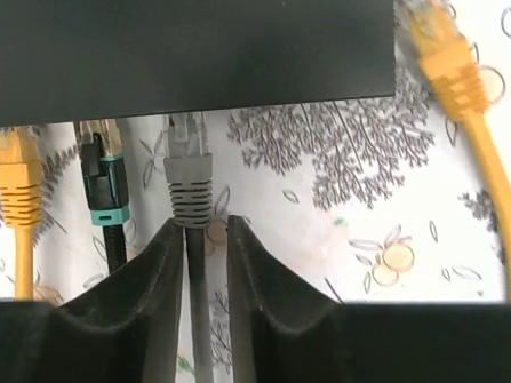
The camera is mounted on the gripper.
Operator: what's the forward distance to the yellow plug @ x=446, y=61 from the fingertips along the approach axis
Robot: 2.1 cm
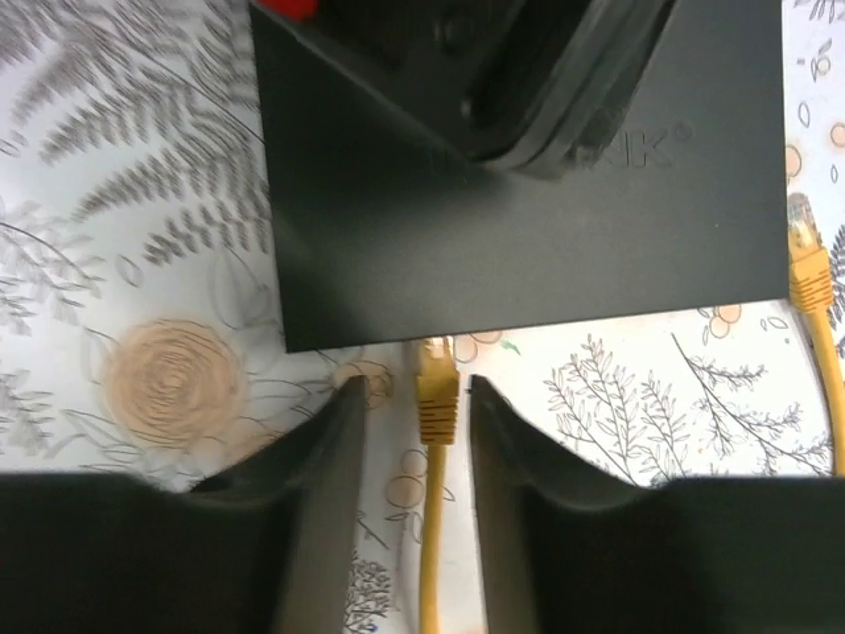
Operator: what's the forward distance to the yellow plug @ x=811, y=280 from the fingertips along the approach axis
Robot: 4.8 cm
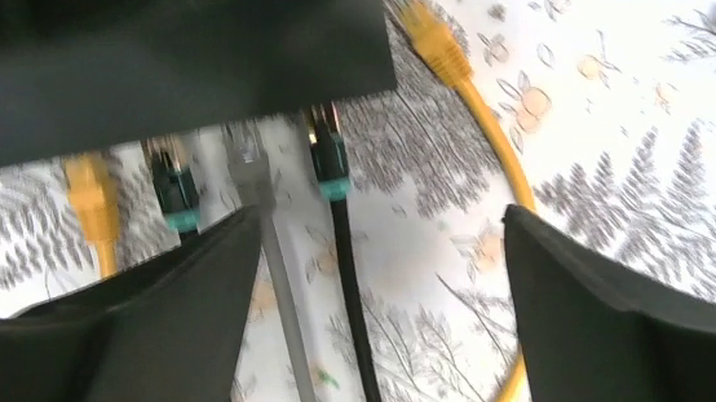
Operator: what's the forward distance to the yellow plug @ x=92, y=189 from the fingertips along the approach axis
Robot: 2.3 cm
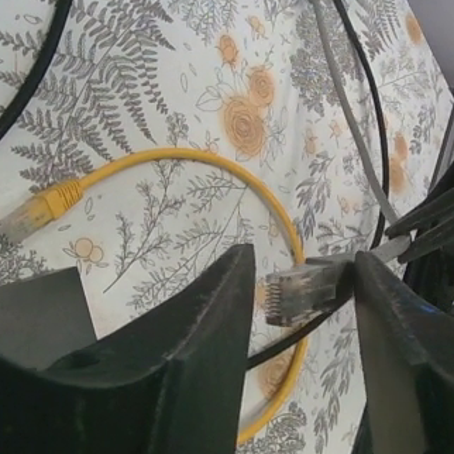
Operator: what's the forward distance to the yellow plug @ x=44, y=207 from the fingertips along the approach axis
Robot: 7.4 cm
